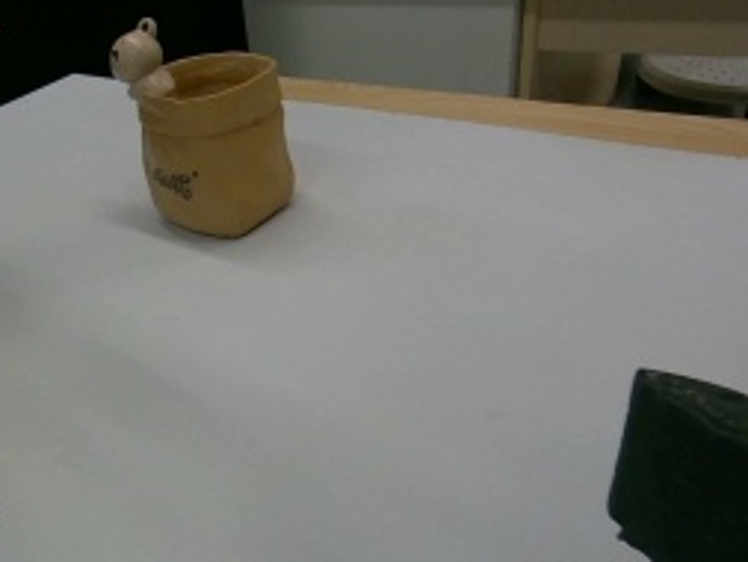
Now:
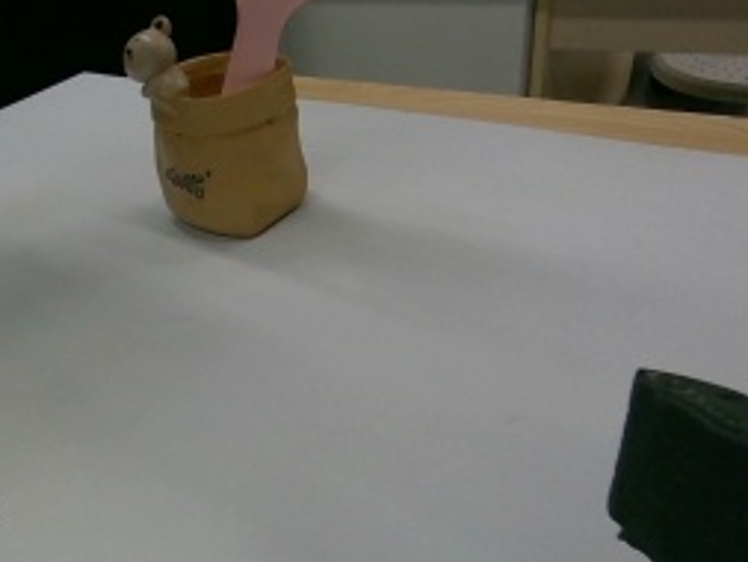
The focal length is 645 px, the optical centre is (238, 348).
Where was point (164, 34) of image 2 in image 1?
[150, 36]
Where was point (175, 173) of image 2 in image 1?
[163, 173]
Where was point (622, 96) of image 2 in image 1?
[610, 96]
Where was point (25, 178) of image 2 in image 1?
[13, 180]
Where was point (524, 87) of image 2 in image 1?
[513, 88]
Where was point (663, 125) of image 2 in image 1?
[645, 126]
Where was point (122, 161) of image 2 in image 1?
[111, 162]
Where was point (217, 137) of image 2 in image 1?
[203, 138]
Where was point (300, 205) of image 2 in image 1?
[287, 205]
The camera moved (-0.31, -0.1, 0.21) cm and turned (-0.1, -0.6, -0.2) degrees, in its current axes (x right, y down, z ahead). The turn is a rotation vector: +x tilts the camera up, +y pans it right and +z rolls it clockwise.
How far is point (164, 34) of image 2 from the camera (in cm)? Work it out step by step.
Match in image 1: (150, 36)
Lens distortion: small
Without the rotation = (150, 36) rotated by (0.1, 0.6, 0.2) degrees = (158, 35)
Disparity in x = 158 − 164 = -6 px, too small to triangulate
Depth by eye ≈ 31.6 cm
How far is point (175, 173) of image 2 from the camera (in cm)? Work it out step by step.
Match in image 1: (163, 173)
Lens distortion: small
Without the rotation = (163, 173) rotated by (0.1, 0.6, 0.2) degrees = (170, 172)
Disparity in x = 170 − 175 = -5 px, too small to triangulate
Depth by eye ≈ 34.0 cm
